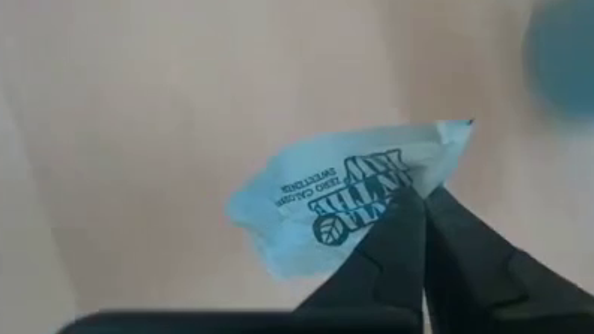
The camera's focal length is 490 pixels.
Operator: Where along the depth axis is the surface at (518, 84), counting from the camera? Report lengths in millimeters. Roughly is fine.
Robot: ~237 millimeters
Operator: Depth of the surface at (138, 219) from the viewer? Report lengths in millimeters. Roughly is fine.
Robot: ~177 millimeters
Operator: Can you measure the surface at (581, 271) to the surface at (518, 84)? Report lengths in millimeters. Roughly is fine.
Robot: ~110 millimeters
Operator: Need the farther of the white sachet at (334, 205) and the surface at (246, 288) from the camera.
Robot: The surface at (246, 288)
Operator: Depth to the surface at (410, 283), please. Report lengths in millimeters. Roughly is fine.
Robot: ~66 millimeters
